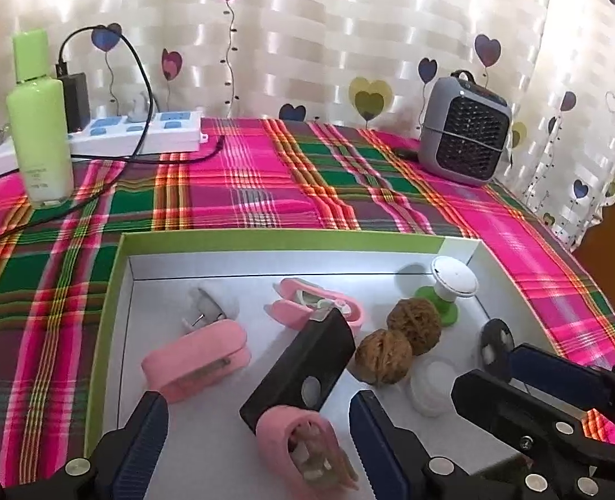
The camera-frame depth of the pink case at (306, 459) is 4.2 inches.
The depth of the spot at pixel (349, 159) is 15.7 inches.
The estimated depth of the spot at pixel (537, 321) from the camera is 7.2 inches.
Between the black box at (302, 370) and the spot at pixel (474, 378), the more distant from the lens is the black box at (302, 370).
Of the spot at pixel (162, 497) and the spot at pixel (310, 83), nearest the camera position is the spot at pixel (162, 497).
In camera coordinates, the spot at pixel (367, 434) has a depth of 3.6 inches.
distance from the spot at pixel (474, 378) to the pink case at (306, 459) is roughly 2.7 inches
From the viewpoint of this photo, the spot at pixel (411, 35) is 18.4 inches away.
